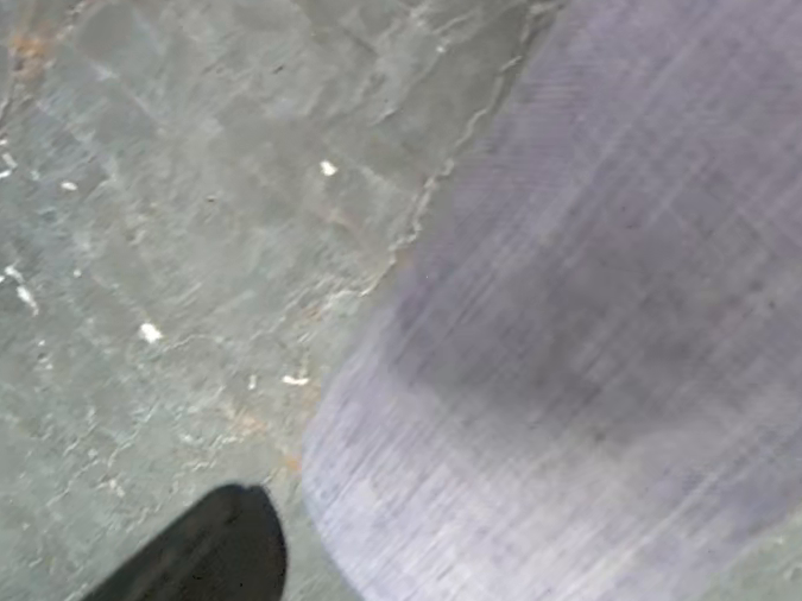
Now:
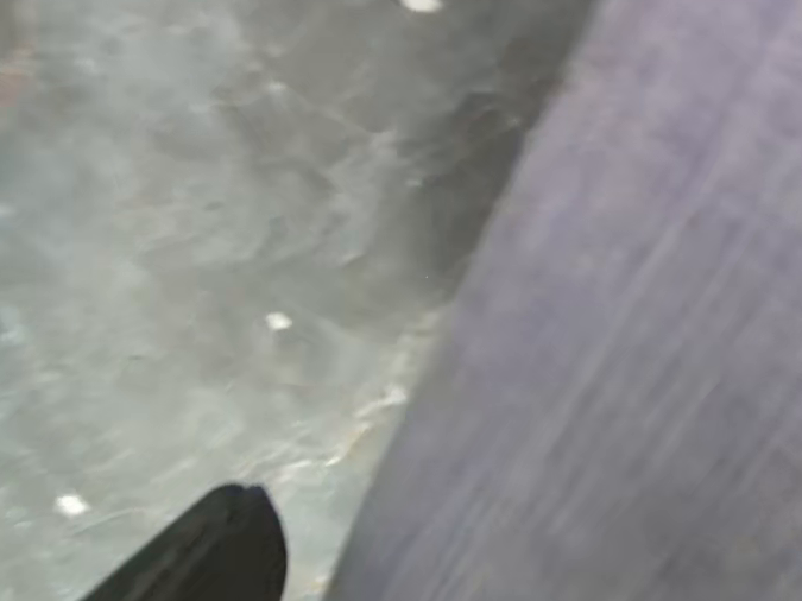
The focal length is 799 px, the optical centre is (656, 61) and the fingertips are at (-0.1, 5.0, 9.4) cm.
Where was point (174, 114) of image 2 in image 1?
out of view
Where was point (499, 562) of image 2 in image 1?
[516, 294]
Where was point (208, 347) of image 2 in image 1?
[270, 191]
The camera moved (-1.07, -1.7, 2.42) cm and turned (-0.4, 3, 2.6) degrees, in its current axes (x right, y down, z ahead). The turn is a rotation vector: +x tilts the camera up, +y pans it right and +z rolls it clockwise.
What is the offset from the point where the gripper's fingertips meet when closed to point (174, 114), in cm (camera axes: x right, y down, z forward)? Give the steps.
Same point in image 1: out of view, so can't triangulate
Depth ≈ 11.9 cm
Right of the camera = (x - centre x) * depth / focal length = (174 - 656) * 11.9 / 799 = -7.2 cm
Down from the camera = (y - centre y) * depth / focal length = (114 - 61) * 11.9 / 799 = 0.8 cm
Offset = (right, down, depth) - fingertips = (-7.2, 0.8, 11.9) - (-0.1, 5.0, 9.4) = (-7.1, -4.2, 2.5) cm
Would the fingertips close on that exact spot? no
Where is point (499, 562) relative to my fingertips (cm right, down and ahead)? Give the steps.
Same point in image 1: (516, 294)
Lens distortion: small
Corrected for the turn = (516, 294) rotated by (0.4, -3, -2.6) degrees = (484, 297)
Shift in y = 297 - 562 = -265 px
Pixels from centre = 297 - 61 = 236 px
Depth = (focal length * move down - pixels from centre * move ahead) / shift = (799 * (-1.7) - 236 * 2.42) / (-265) = (-1358.3 - 571.12) / (-265) = -1929.42 / (-265) = 7.3 cm
Right of the camera ≈ -1.4 cm
Down from the camera ≈ 4.3 cm
Offset = (right, down, depth) - fingertips = (-1.4, 4.3, 7.3) - (-0.1, 5.0, 9.4) = (-1.3, -0.7, -2.1) cm
Would the fingertips close on that exact spot? maybe
